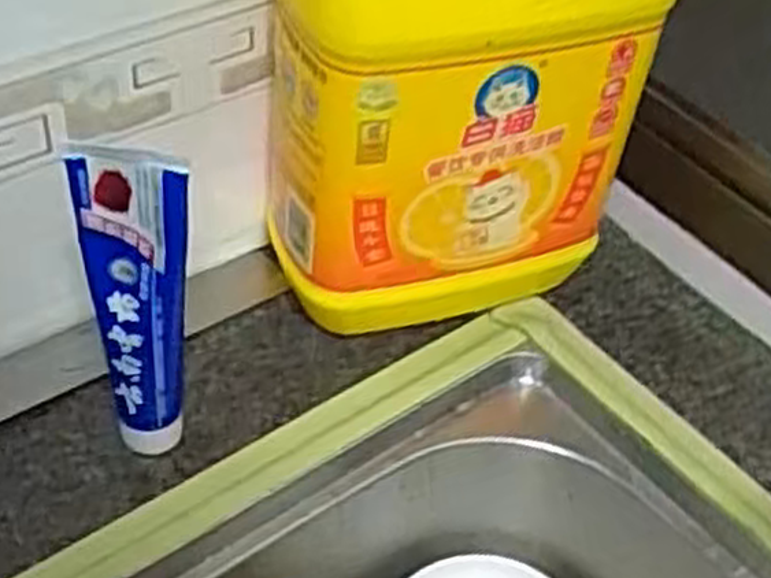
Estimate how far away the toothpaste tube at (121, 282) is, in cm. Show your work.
Edge pixels: (131, 149), (131, 451)
Real span ≈ 14.2 cm
Span in pixels = 451 - 149 = 302 px
Focal length ≈ 1100 px
Distance = focal length * real span / span in pixels = 1100 * 14.2 / 302 = 51.7 cm
